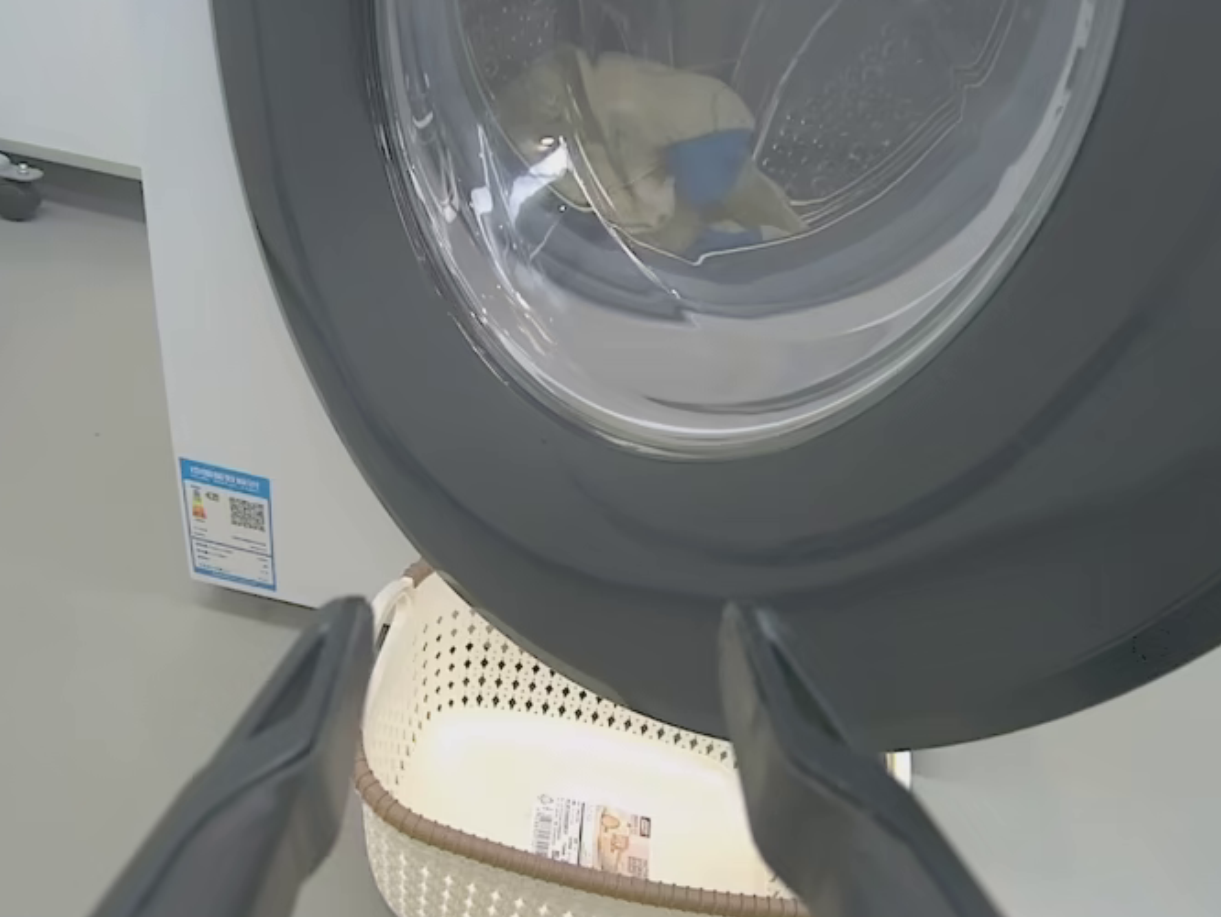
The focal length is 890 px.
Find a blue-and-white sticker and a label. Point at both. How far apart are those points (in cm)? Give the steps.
Blue-and-white sticker: pixel (230, 507), depth ≈ 62.5 cm
Label: pixel (589, 833), depth ≈ 57.5 cm
Difference in the image plane ≈ 32.7 cm
Depth difference = 62.5 - 57.5 = 5.0 cm
Total distance = √(difference in the image plane² + depth difference²) = √(32.7² + 5.0²) = 33.1 cm
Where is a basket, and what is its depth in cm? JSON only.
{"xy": [508, 763], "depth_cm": 61.2}
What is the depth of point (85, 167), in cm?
118.8
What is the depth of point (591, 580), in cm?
35.3
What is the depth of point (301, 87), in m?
0.418
